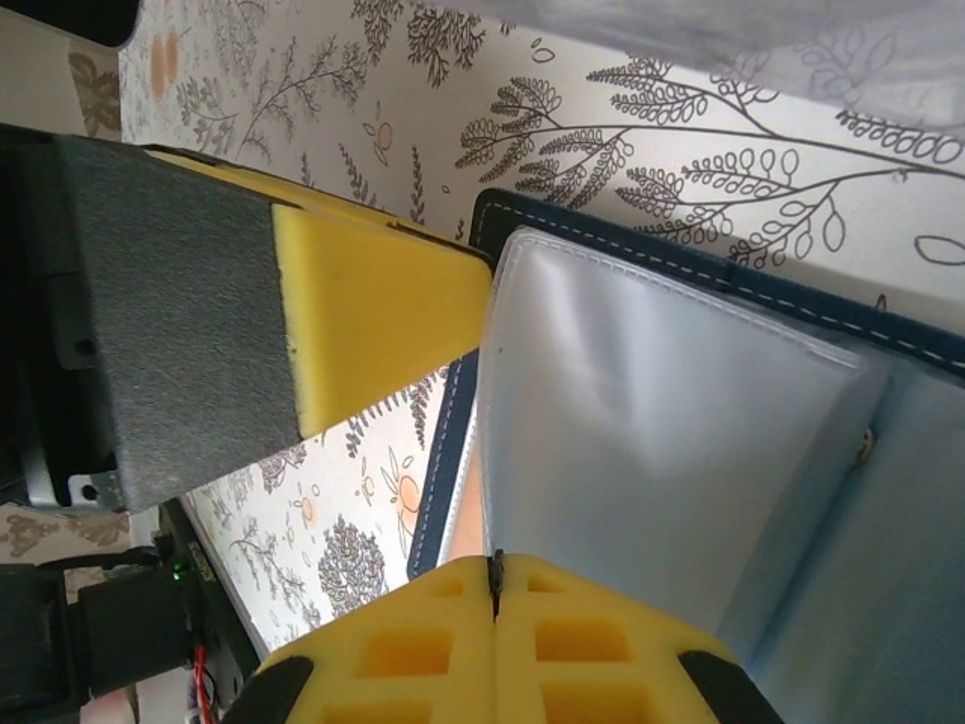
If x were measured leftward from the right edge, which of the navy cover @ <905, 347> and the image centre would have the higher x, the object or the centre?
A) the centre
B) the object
A
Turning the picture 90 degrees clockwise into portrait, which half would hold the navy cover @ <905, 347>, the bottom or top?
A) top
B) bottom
B
